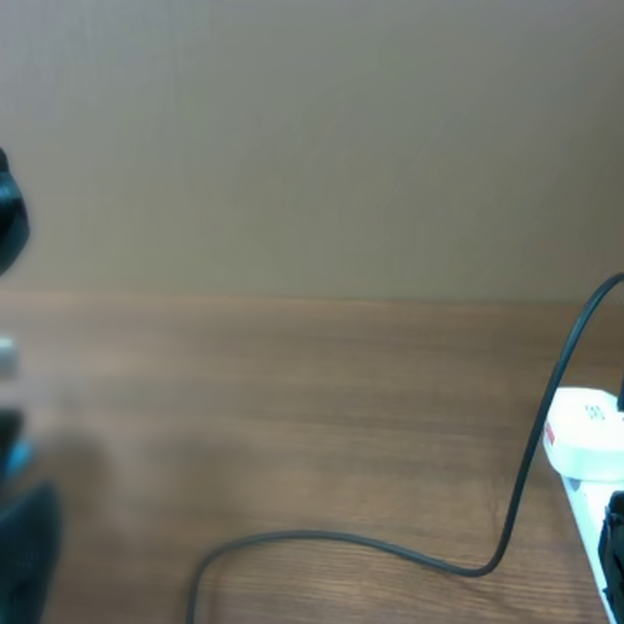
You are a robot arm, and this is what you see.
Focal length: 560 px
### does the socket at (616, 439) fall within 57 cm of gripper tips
yes

